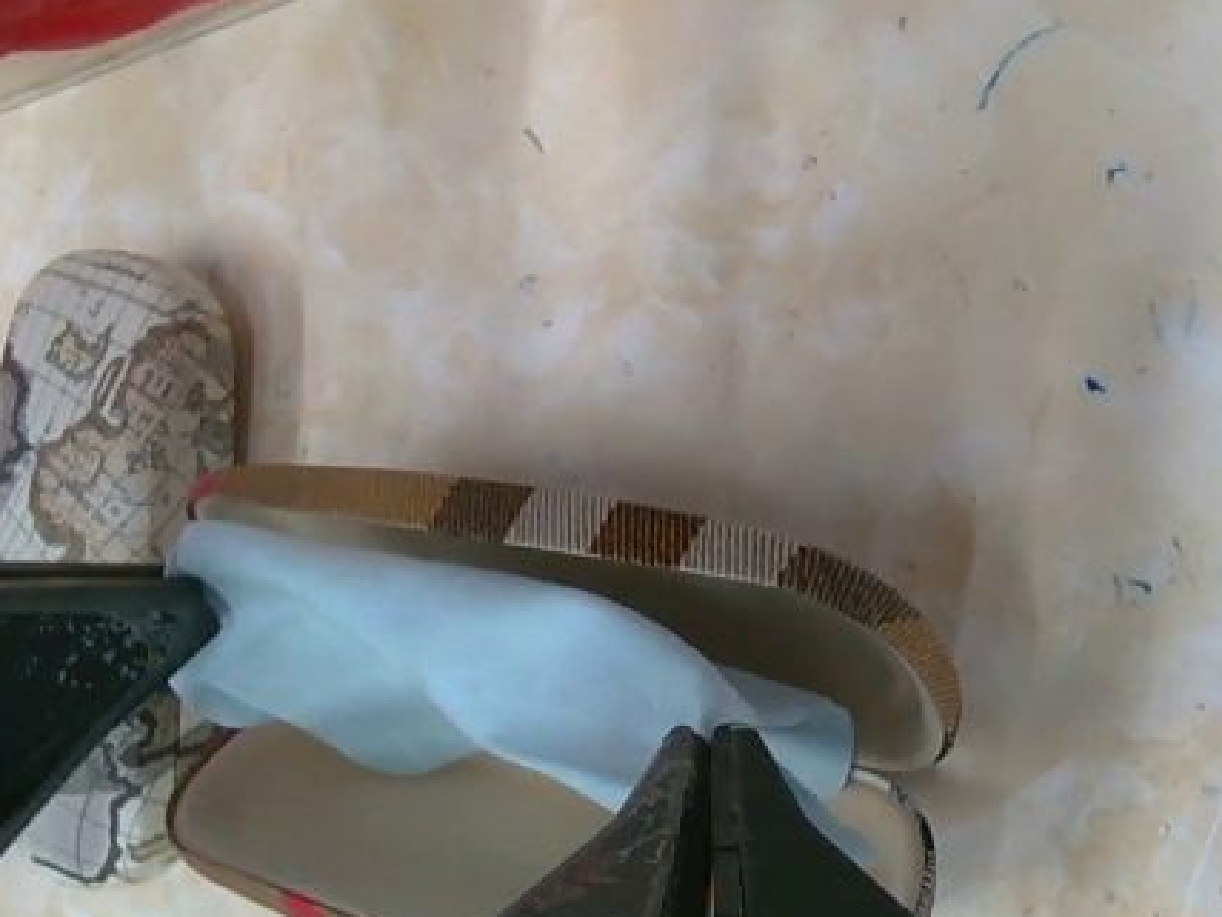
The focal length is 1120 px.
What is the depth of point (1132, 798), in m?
0.187
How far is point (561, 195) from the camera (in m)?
0.237
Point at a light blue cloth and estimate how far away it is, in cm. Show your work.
Pixel: (409, 661)
Opposite edges: (508, 759), (540, 585)
Span in pixels = √((540 - 508)² + (759 - 585)²) = 177 px
True span ≈ 2.8 cm
Distance from the camera = focal length · true span / span in pixels = 1120 · 2.8 / 177 = 17.7 cm
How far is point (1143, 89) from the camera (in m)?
0.183
